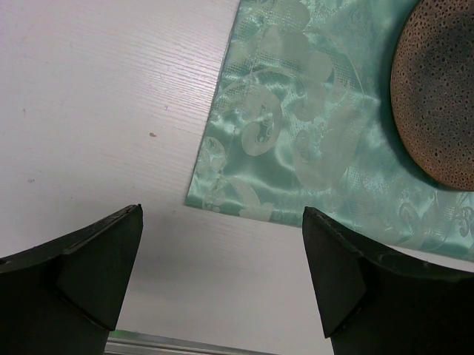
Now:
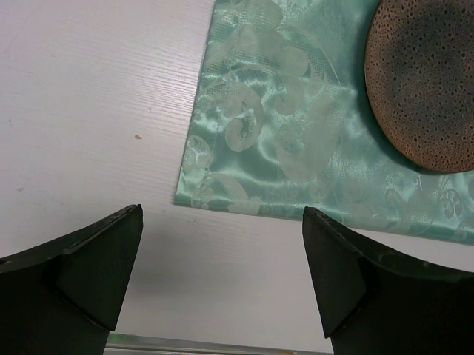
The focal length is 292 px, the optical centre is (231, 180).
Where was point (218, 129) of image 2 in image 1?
[234, 132]
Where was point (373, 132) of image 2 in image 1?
[393, 143]
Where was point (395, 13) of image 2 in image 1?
[427, 21]
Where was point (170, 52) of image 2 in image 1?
[191, 49]
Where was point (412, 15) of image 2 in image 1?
[444, 24]
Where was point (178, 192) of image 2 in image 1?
[189, 193]
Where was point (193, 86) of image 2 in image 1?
[212, 86]
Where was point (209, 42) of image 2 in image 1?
[231, 41]
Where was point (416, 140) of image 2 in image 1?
[437, 154]
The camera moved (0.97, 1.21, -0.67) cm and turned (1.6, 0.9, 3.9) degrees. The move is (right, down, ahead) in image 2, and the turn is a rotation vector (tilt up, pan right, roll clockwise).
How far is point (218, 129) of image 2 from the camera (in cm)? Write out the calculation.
Match in image 1: (234, 132)
Lens distortion: small
Without the rotation = (234, 132) rotated by (-1.6, -0.9, -3.9) degrees = (226, 140)
Shift in y = 140 - 129 = 11 px
Pixels from centre = 140 - 180 = -40 px
Depth = (focal length * move down - pixels from centre * move ahead) / shift = (292 * 1.21 - (-40) * (-0.67)) / 11 = (353.32 - 26.8) / 11 = 326.52 / 11 = 29.7 cm
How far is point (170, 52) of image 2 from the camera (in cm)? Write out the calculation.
Match in image 1: (191, 49)
Lens distortion: small
Without the rotation = (191, 49) rotated by (-1.6, -0.9, -3.9) degrees = (178, 61)
Shift in y = 61 - 52 = 9 px, too small to triangulate
Depth by eye: about 28.8 cm
